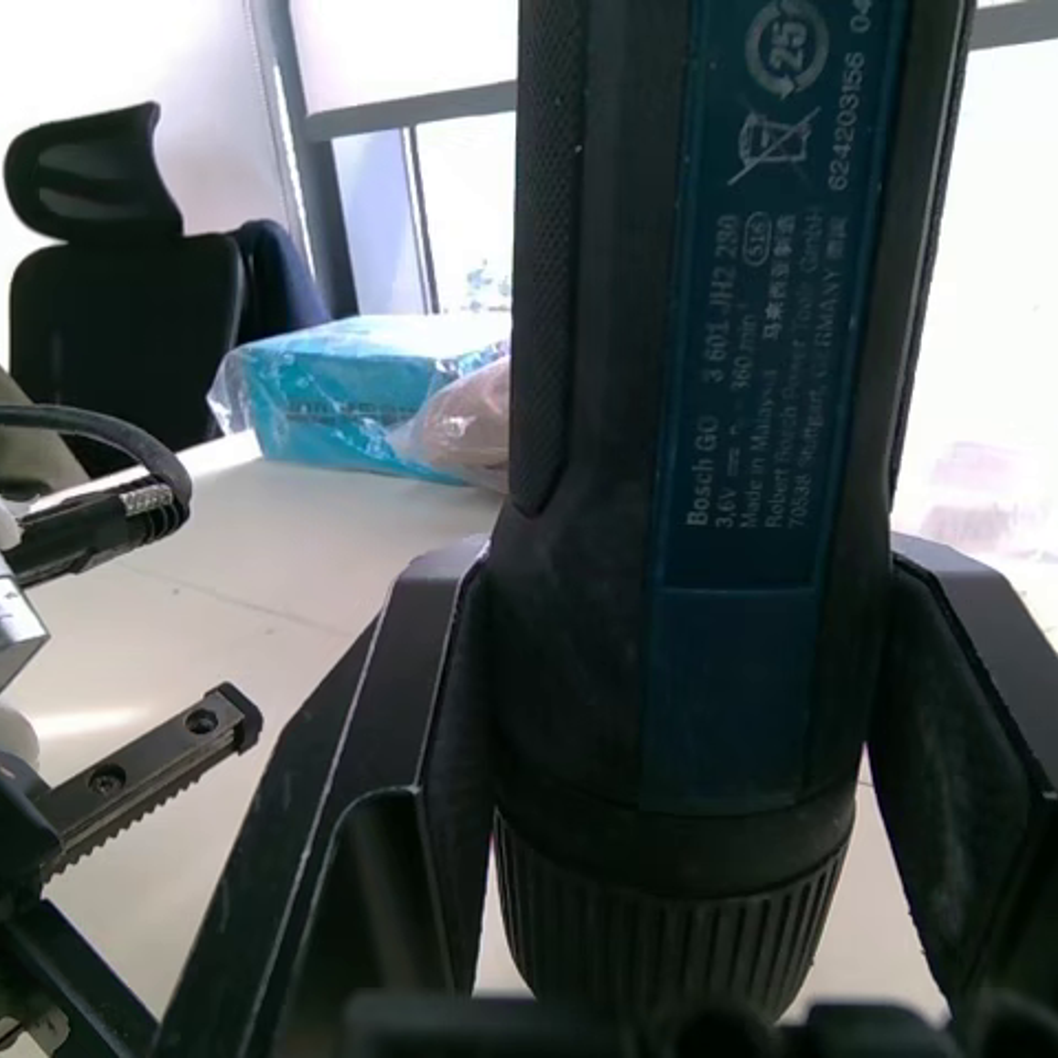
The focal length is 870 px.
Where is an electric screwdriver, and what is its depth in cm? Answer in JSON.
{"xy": [732, 159], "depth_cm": 5.9}
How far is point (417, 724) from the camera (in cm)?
6.3
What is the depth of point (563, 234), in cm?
6.4
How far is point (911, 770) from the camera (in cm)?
7.3
